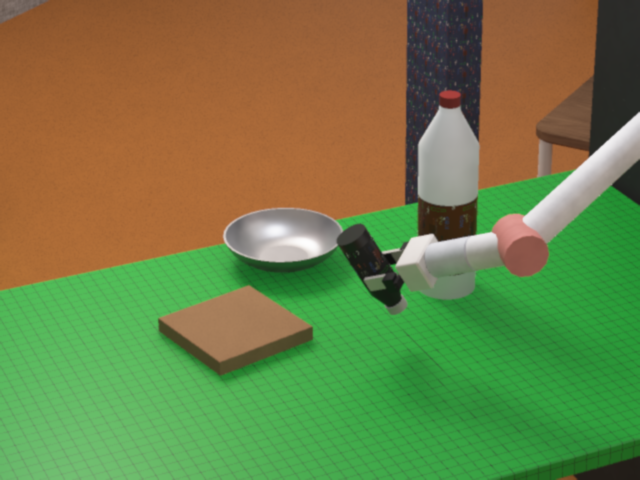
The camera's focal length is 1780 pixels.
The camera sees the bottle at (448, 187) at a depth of 257 centimeters.
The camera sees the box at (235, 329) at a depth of 253 centimeters.
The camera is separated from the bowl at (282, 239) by 282 centimeters.
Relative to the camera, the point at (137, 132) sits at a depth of 483 centimeters.
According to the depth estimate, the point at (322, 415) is 237 centimeters from the camera.
